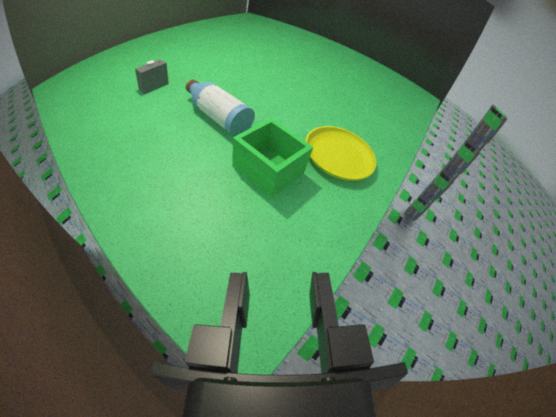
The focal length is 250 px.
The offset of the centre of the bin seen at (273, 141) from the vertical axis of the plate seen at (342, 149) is 14.3 centimeters.
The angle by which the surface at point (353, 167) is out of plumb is 90 degrees.
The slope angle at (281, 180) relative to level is 90 degrees.
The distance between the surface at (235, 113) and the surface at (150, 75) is 27.1 centimeters.
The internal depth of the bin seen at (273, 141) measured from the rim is 5.3 centimeters.
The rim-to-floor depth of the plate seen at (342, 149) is 1.5 centimeters.
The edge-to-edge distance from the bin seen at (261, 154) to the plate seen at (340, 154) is 2.1 centimeters.
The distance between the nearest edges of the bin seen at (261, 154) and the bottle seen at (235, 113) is 4.9 centimeters.
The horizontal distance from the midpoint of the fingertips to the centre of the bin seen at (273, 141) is 24.2 centimeters.
